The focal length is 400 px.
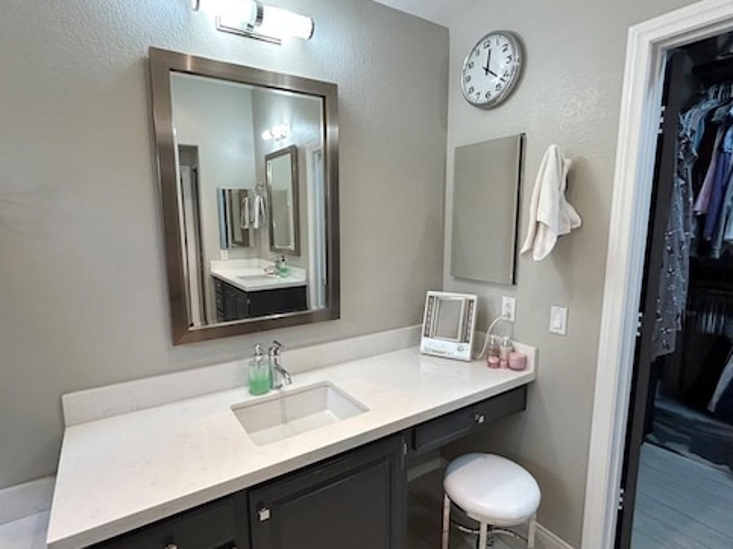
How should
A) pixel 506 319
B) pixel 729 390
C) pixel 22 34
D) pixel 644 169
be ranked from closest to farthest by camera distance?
1. pixel 22 34
2. pixel 644 169
3. pixel 506 319
4. pixel 729 390

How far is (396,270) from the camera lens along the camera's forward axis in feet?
7.20

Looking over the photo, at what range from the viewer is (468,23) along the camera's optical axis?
210 centimetres

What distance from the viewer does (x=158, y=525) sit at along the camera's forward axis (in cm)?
103

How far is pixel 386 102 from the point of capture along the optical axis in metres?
2.04

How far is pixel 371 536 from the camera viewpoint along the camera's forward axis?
1.49 meters

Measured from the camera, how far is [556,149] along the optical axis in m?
1.68

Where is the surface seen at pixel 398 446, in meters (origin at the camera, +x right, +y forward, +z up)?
(0.12, 1.51, -0.65)

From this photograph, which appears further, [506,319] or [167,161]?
[506,319]

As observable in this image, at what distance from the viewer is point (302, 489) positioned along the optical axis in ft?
4.22

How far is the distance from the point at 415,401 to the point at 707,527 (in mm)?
1814

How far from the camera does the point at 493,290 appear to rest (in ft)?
6.92

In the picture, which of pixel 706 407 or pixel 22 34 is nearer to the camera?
pixel 22 34

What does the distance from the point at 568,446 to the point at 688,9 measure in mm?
1717

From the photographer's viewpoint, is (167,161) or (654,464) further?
(654,464)

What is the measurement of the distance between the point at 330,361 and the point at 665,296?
5.88 feet

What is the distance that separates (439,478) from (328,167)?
1.96 m

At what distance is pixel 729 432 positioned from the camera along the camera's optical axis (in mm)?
2530

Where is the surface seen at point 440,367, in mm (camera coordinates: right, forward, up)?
(360, 1978, -460)

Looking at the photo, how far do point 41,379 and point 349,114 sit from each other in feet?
5.36

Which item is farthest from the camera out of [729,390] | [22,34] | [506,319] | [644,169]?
[729,390]

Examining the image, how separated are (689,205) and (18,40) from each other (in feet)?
9.93

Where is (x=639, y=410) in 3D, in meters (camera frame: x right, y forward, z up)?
(1.14, 1.71, -0.57)
